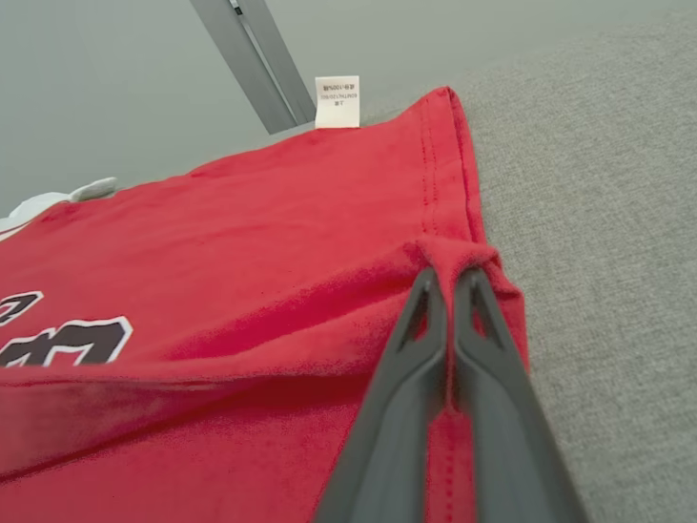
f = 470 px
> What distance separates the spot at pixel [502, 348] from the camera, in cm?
7.8 centimetres
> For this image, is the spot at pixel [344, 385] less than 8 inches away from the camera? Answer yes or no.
Yes
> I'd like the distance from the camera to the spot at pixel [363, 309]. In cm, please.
13.0 centimetres
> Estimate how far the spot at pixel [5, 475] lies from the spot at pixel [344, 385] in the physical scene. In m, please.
0.120 metres
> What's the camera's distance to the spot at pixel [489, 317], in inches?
3.4 inches
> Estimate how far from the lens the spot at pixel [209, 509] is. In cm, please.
13.5 centimetres
